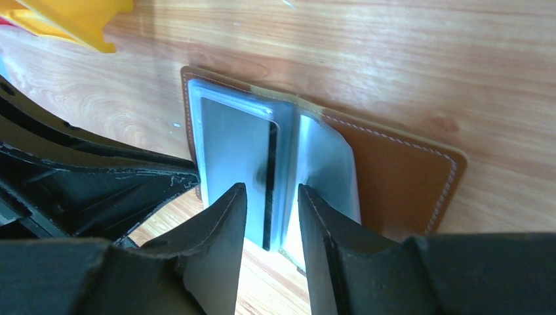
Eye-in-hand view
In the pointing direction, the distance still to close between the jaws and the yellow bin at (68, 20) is eighty millimetres.
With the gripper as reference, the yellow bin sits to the left.
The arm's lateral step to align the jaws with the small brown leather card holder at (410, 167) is sixty-one millimetres to the right.
